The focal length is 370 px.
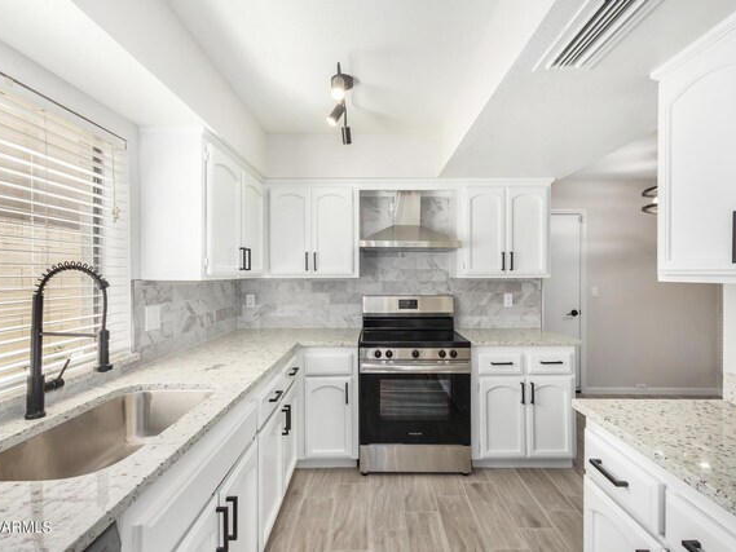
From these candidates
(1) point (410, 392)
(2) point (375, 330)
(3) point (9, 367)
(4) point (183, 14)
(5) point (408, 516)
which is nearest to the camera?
(3) point (9, 367)

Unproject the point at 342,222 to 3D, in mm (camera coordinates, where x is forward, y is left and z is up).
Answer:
(2905, 196, 413)

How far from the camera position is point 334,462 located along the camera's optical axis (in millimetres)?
2627

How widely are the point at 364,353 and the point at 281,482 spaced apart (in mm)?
889

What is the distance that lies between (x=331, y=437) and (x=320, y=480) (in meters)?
0.27

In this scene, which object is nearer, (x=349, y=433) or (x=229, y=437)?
(x=229, y=437)

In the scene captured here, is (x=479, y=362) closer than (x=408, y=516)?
No

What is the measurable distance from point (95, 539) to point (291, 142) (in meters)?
2.70

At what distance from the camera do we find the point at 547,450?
8.40 feet

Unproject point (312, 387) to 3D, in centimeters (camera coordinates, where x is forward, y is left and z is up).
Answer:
(258, 38, -77)

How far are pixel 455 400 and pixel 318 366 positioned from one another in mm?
960

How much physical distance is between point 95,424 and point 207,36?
1676 mm

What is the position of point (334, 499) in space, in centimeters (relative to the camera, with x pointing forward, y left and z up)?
(227, 20, -136)

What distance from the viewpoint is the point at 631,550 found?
3.48 feet

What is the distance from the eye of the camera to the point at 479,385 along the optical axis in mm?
2572

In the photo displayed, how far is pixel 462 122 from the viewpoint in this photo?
2.10 m

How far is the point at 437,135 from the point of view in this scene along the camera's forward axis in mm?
2818

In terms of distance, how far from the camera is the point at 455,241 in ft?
8.97

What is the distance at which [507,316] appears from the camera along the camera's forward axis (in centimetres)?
316

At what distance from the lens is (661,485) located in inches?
37.6

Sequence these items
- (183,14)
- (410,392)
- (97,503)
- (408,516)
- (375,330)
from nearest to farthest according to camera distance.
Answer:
(97,503) < (183,14) < (408,516) < (410,392) < (375,330)

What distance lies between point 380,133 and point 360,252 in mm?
938
